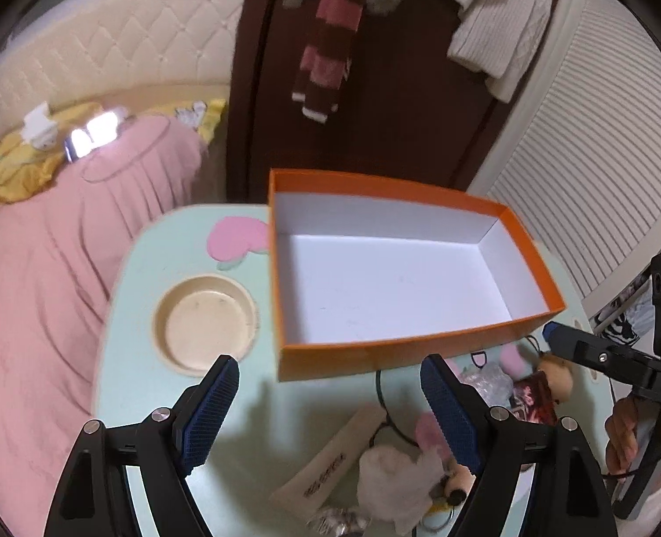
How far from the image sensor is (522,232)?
21.9 centimetres

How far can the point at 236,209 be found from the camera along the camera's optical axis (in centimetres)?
23.8

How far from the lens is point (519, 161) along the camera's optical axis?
0.641m

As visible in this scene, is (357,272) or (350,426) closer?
(350,426)

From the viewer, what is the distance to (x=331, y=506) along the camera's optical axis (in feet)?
0.373

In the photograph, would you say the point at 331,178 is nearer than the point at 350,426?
No

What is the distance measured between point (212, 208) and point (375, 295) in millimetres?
168

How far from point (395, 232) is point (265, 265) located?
12.0cm

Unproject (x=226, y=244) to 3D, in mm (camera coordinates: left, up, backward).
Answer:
(86, 20, -213)

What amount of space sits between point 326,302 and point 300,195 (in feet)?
0.268

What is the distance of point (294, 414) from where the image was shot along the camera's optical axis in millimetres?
147

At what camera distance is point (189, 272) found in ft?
0.626

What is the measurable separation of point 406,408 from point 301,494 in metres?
0.090

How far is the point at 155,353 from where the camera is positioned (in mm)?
147

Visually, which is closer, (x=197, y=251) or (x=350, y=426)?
(x=350, y=426)

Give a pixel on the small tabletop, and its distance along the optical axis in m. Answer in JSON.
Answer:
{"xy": [167, 400], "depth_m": 0.132}

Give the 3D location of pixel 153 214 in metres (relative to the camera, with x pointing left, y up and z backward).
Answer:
(0.282, 0.090, -0.362)

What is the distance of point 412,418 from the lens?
0.159 meters
